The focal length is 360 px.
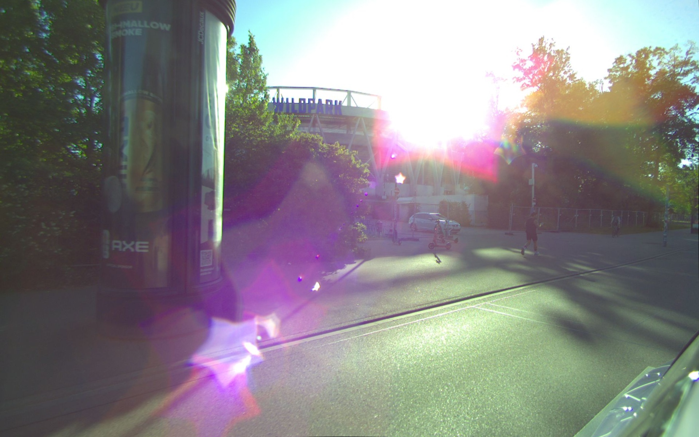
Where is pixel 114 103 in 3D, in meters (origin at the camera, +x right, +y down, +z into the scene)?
(-2.79, -1.30, 4.38)

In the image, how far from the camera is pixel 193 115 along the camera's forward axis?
4463 millimetres

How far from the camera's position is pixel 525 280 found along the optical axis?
331 inches

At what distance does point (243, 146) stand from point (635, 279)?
39.5ft

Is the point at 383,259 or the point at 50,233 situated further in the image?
the point at 383,259

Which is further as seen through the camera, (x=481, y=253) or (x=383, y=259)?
(x=481, y=253)

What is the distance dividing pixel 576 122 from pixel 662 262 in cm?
2834

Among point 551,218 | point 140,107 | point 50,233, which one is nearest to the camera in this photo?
point 140,107

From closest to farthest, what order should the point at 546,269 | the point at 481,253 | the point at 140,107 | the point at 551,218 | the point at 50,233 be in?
the point at 140,107
the point at 50,233
the point at 546,269
the point at 481,253
the point at 551,218

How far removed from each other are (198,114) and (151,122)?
1.81ft

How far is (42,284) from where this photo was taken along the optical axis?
691 centimetres

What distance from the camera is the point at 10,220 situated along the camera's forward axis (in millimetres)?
6670

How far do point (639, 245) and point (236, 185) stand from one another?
2061cm

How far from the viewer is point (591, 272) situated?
9993 millimetres

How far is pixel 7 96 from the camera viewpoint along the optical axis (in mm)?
6919

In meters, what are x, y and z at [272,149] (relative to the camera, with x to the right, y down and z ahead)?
(-2.22, -1.91, 11.05)

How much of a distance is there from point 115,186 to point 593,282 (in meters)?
9.58

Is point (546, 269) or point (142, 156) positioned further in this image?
point (546, 269)

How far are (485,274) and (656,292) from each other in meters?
3.27

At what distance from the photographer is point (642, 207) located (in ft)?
167

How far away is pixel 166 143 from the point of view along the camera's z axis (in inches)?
168

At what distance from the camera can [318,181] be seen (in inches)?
426

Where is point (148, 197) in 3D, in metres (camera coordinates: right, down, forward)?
(-2.33, -0.19, 4.30)
